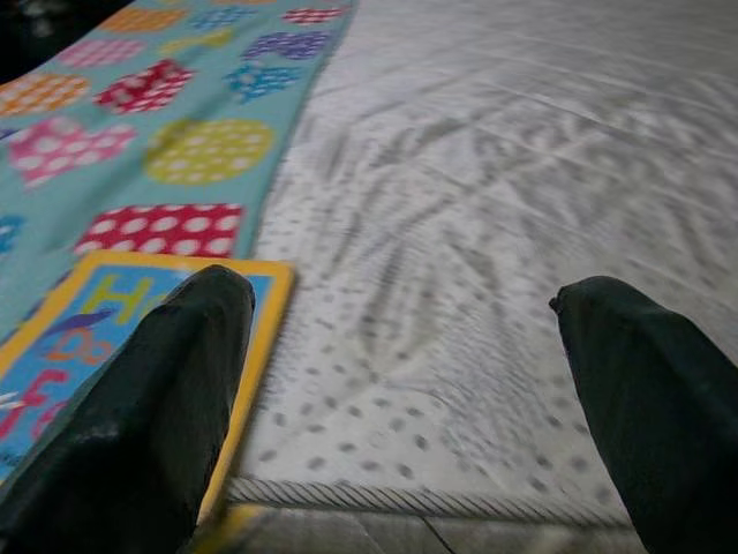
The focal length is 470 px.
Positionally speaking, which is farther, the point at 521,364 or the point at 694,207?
the point at 694,207

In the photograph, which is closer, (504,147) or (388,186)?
(388,186)

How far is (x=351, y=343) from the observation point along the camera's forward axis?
12.22 inches

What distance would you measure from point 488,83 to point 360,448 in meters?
0.53

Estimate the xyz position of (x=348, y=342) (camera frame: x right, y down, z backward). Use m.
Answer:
(-0.014, 0.046, -0.311)

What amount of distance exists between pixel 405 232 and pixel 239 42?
23.19 inches

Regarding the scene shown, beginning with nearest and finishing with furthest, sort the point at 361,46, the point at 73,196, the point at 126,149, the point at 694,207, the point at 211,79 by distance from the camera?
1. the point at 694,207
2. the point at 73,196
3. the point at 126,149
4. the point at 211,79
5. the point at 361,46

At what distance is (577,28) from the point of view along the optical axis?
0.78m

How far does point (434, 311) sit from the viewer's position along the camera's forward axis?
1.074 ft

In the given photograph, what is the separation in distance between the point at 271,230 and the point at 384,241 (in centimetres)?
10.0

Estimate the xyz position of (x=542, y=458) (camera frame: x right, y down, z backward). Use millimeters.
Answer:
(90, 98, -245)

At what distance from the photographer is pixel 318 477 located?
245 mm

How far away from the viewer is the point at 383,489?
0.783 feet

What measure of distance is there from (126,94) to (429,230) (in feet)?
1.63

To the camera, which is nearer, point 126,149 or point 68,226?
point 68,226

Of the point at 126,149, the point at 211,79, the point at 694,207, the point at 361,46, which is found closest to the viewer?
the point at 694,207

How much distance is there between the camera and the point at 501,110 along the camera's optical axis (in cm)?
55.9

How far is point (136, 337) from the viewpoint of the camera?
0.07m

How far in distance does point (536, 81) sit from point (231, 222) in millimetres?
447

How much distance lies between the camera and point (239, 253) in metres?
0.38

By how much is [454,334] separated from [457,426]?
0.221ft

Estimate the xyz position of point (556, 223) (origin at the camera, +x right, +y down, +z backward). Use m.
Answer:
(0.155, -0.041, -0.391)

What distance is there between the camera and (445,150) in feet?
1.62
